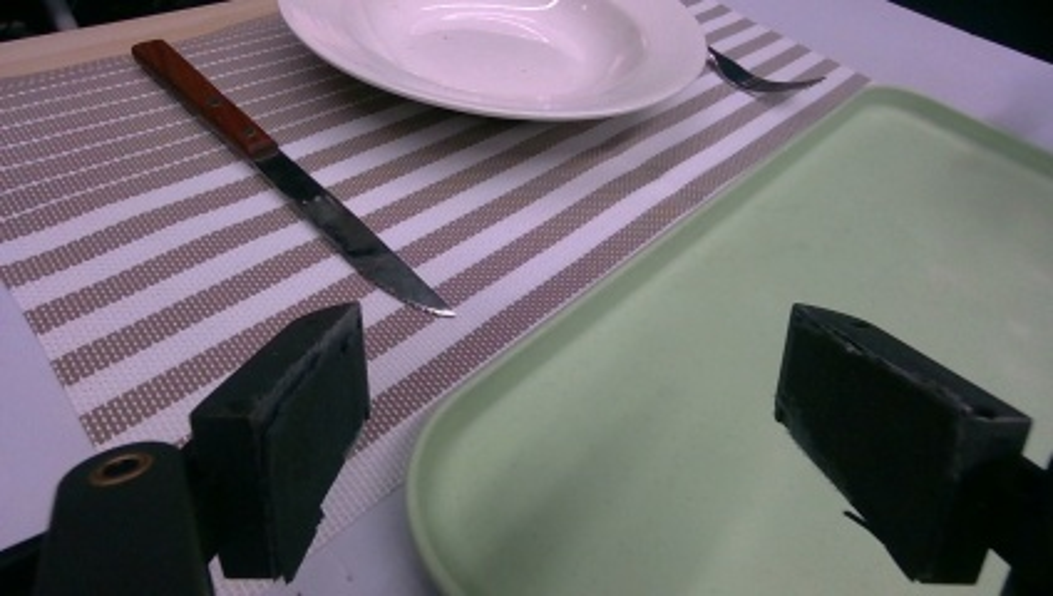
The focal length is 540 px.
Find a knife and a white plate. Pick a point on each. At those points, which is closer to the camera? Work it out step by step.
Knife: pixel (346, 229), depth ~ 19.8 cm
White plate: pixel (510, 58), depth ~ 28.7 cm
Depths: 19.8 < 28.7
Closer: knife
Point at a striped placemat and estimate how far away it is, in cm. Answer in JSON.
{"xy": [165, 264], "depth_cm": 17.9}
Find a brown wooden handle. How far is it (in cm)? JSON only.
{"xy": [160, 58], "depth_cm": 24.1}
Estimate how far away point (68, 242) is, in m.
0.180
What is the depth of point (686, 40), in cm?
27.2
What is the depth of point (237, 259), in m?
0.184
